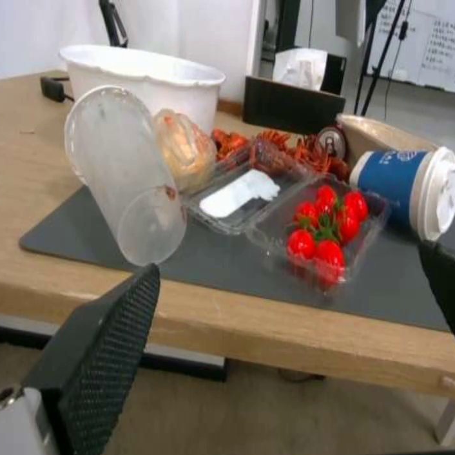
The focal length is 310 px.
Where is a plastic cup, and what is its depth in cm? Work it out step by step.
Location: (111, 149)
Edges: (90, 188), (164, 162)
Size in pixels = sqrt((164 - 90)^2 + (188 - 162)^2) = 78 px
Actual size: about 6.4 cm
Distance from the camera = focal length * actual size / size in pixels = 310 * 6.4 / 78 = 25.4 cm
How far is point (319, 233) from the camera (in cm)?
31.9
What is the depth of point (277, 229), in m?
0.320
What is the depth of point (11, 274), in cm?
22.4
